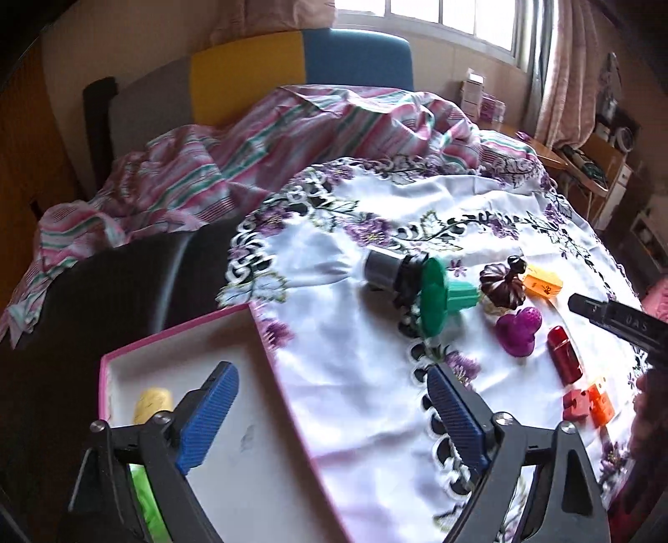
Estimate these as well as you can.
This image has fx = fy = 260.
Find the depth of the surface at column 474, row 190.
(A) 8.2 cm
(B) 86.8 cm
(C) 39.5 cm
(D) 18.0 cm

(C)

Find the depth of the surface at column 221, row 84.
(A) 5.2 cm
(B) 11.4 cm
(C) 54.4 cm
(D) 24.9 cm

(C)

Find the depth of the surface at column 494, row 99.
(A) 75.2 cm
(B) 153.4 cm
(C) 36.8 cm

(A)

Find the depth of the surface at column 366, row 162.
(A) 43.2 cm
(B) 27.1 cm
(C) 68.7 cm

(A)

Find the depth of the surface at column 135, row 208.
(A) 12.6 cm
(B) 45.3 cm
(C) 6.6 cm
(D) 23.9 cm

(B)

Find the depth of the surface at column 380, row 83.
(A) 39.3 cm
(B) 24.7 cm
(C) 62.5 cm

(C)

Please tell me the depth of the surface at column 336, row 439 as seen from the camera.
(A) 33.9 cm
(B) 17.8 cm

(B)

